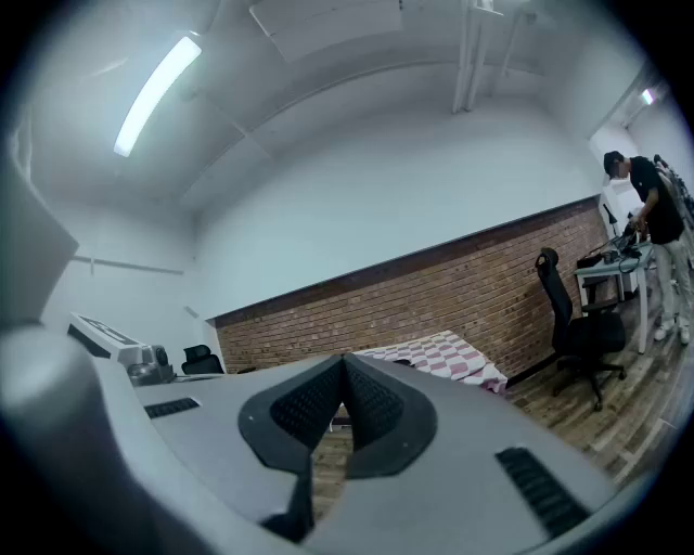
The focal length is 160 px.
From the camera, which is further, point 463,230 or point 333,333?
point 333,333

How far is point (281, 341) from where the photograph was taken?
1.663 m

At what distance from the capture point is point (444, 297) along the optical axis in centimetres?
119.3

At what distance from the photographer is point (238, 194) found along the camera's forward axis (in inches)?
75.73

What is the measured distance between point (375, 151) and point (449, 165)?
678 mm

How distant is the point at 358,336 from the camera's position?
139.4 cm

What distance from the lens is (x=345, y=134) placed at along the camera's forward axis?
1.434 meters

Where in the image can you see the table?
(439, 352)

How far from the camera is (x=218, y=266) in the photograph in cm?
194.3

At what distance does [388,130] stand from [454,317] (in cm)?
183.1

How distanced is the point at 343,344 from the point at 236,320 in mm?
1537

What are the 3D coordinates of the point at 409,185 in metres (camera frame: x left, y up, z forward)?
(-0.512, 0.746, 1.207)

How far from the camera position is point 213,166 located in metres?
1.596

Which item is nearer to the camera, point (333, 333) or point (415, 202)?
point (415, 202)

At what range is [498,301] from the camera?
104.0 centimetres

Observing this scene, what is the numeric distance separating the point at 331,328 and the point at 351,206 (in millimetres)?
1119

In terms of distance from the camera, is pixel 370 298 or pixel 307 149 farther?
pixel 307 149

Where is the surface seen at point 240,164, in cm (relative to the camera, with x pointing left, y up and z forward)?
(144.5, 151.7, 173.1)
